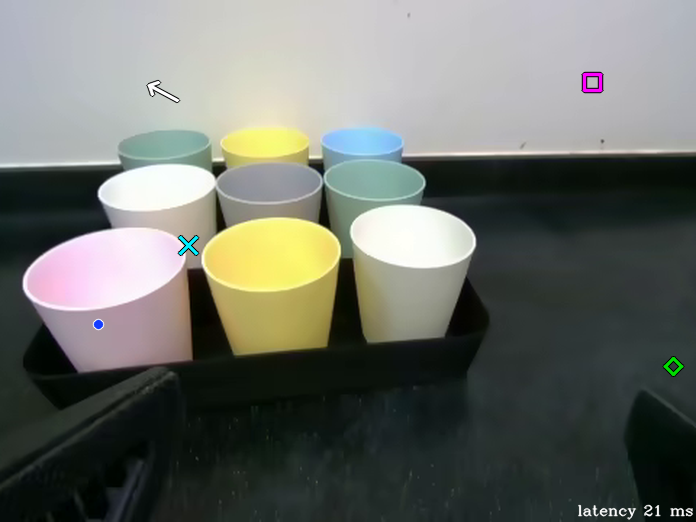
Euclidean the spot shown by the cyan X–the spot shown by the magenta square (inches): 18
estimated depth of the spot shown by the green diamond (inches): 12
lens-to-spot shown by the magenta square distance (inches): 19
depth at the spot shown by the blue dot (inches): 9
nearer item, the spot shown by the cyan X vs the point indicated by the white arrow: spot shown by the cyan X
